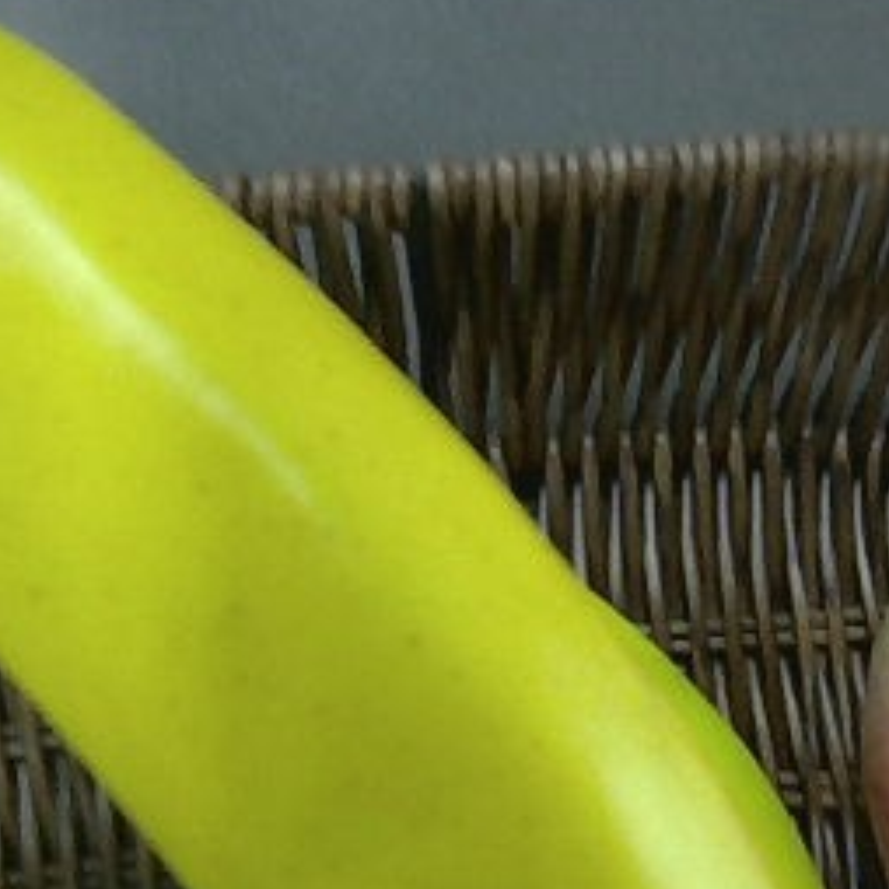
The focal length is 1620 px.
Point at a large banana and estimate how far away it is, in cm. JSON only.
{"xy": [509, 876], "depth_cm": 11.1}
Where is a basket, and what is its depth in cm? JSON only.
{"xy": [743, 358], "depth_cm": 23.4}
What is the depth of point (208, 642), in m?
0.108
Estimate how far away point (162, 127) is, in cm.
26.0
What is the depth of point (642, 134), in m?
0.265
